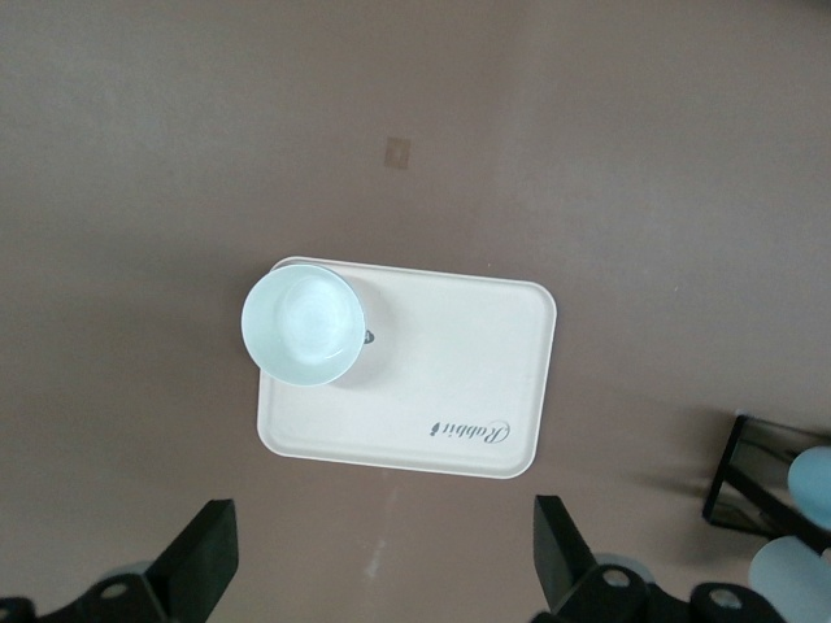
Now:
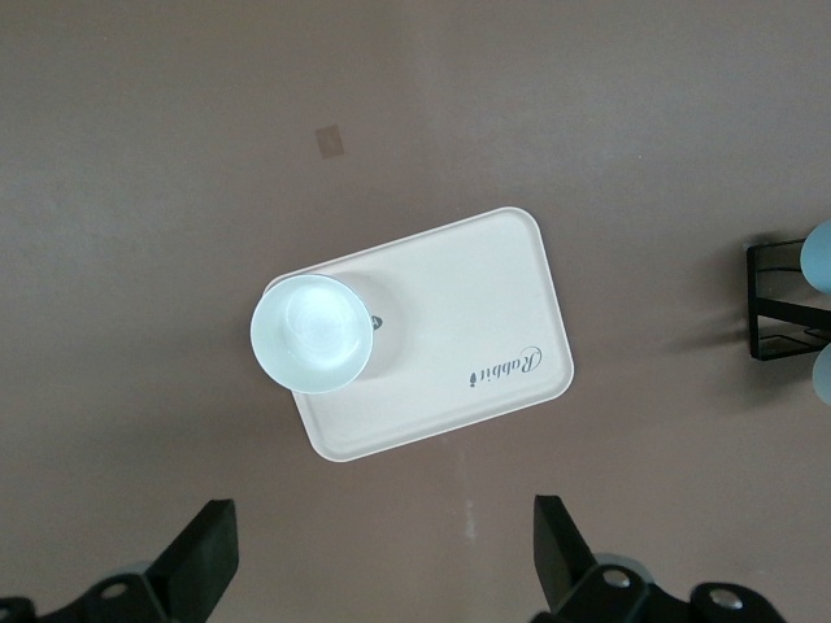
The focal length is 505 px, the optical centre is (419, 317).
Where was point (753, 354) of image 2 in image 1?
[704, 515]
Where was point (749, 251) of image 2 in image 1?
[740, 418]
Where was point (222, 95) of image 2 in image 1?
[317, 67]
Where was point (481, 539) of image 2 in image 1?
[378, 582]
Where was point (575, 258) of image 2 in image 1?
[578, 357]
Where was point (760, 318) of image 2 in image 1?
[724, 484]
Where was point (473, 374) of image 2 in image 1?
[437, 424]
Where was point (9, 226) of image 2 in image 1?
[62, 101]
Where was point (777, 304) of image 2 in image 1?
[746, 480]
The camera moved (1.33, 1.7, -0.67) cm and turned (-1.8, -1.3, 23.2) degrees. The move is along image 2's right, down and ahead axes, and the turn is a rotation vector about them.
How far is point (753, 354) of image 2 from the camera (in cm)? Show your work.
In image 1: (704, 515)
Lens distortion: small
With the camera's turn undone = (704, 515) rotated by (1.8, 1.3, -23.2) degrees = (769, 369)
Shift in x = 769 - 753 = 16 px
Pixels from centre = 769 - 419 = 350 px
Depth = (focal length * move right - pixels from centre * move ahead) / shift = (505 * 1.33 - 350 * (-0.67)) / 16 = (671.65 - (-234.5)) / 16 = 906.15 / 16 = 56.6 cm
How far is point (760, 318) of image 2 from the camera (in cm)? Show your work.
In image 1: (724, 484)
Lens distortion: small
With the camera's turn undone = (724, 484) rotated by (1.8, 1.3, -23.2) degrees = (776, 333)
Shift in x = 776 - 760 = 16 px
Pixels from centre = 776 - 419 = 357 px
Depth = (focal length * move right - pixels from centre * move ahead) / shift = (505 * 1.33 - 357 * (-0.67)) / 16 = (671.65 - (-239.19)) / 16 = 910.84 / 16 = 56.9 cm
